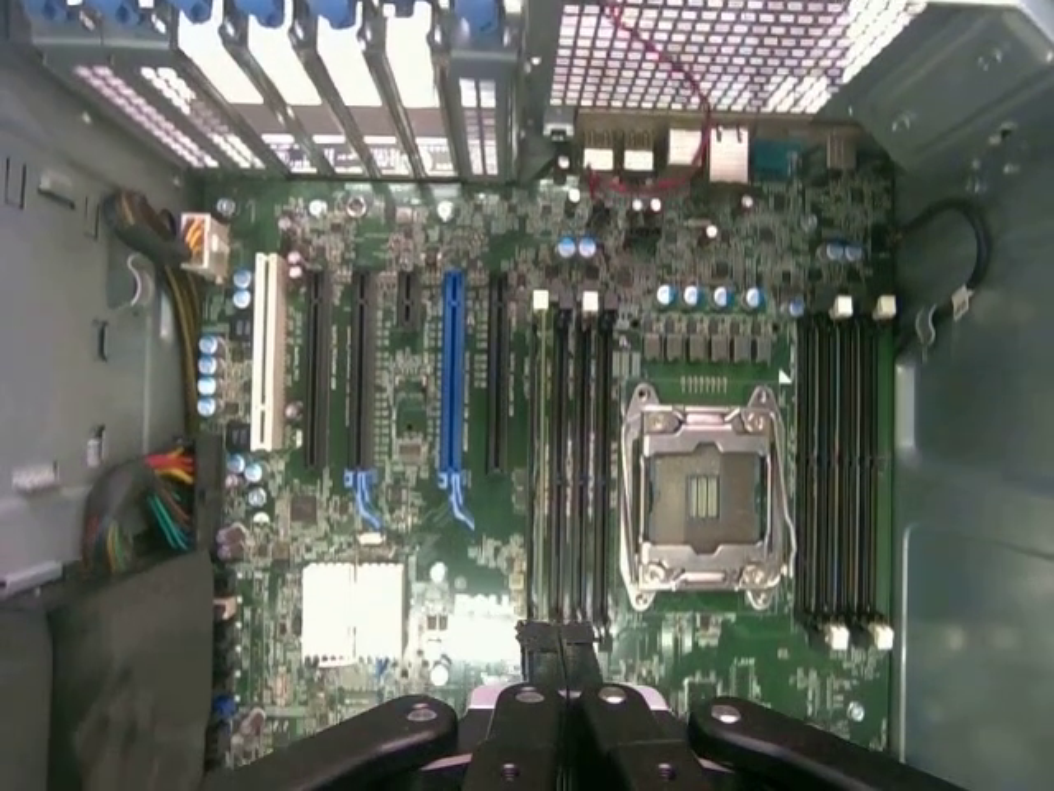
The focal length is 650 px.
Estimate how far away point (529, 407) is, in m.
0.302
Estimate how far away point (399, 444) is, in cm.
30.0
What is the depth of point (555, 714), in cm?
9.5
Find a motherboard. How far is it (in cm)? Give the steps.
Position in the image: (547, 402)
Edge pixels: (228, 466), (889, 448)
Span in the image = sqrt((889 - 228)^2 + (466 - 448)^2) = 661 px
Real span: about 30.7 cm
Distance = focal length * real span / span in the image = 650 * 30.7 / 661 = 30.2 cm
